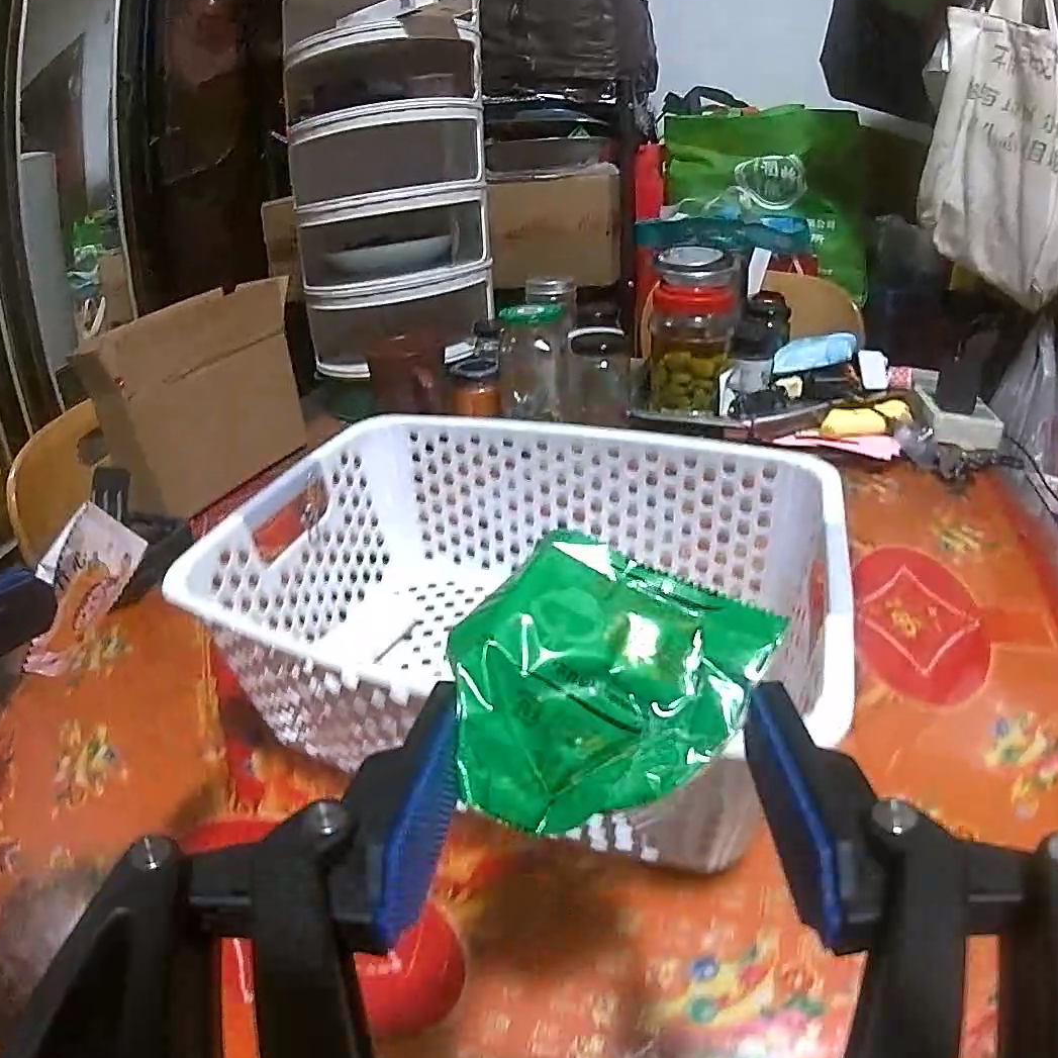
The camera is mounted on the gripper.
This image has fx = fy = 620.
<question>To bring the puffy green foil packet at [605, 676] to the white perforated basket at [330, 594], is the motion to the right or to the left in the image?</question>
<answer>left</answer>
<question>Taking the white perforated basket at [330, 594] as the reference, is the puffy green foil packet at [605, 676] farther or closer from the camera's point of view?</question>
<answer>closer</answer>
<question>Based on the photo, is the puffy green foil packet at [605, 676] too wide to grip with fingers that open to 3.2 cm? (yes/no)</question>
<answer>Yes</answer>
